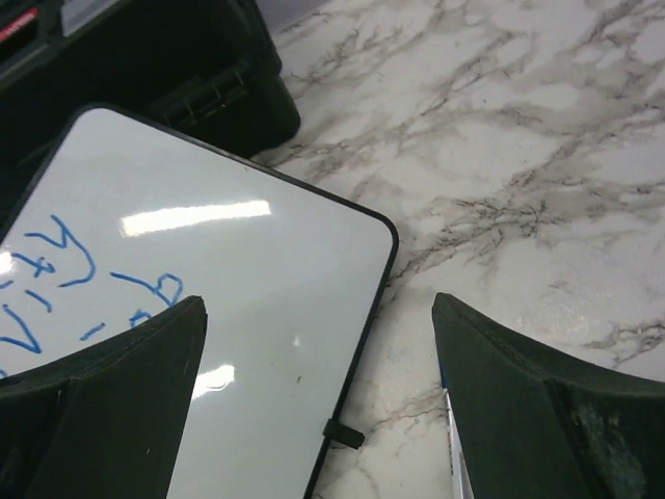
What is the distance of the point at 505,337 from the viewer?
4.19 inches

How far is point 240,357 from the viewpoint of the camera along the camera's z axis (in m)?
0.32

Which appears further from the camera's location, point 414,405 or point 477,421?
point 414,405

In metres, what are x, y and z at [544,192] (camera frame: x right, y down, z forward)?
(0.183, -0.051, 0.353)

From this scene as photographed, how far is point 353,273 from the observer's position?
0.35 meters

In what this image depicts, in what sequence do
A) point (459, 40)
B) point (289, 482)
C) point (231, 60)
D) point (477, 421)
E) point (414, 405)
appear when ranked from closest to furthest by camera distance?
point (477, 421) < point (289, 482) < point (414, 405) < point (231, 60) < point (459, 40)

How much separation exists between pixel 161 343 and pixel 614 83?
16.97 inches

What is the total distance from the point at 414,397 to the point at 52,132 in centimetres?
39.6

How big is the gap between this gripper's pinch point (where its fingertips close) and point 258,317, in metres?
0.19

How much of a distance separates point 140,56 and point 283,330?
257mm

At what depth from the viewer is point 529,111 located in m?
0.38

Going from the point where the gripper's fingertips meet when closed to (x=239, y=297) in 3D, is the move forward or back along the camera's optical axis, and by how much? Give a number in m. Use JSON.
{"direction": "forward", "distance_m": 0.180}

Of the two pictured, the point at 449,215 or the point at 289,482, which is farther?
the point at 449,215

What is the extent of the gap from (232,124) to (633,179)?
0.36 meters

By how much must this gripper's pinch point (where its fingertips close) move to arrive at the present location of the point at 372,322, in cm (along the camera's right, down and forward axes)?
(3.7, 4.0, 19.3)

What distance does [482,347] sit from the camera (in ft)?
0.37

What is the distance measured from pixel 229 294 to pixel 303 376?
89mm

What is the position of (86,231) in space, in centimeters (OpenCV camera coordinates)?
(-19.9, -1.6, 32.3)

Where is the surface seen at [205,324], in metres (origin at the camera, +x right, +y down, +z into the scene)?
(-0.048, 0.027, 0.149)

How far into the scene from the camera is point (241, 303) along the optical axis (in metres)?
0.33

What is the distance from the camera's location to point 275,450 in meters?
0.31

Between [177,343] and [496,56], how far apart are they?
0.43 meters

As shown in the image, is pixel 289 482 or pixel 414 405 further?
pixel 414 405

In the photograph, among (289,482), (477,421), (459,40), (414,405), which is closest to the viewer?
(477,421)

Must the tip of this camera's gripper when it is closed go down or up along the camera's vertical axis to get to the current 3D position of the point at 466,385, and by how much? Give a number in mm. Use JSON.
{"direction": "down", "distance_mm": 23}

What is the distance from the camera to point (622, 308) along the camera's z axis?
30.3cm

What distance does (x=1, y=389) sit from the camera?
0.07 metres
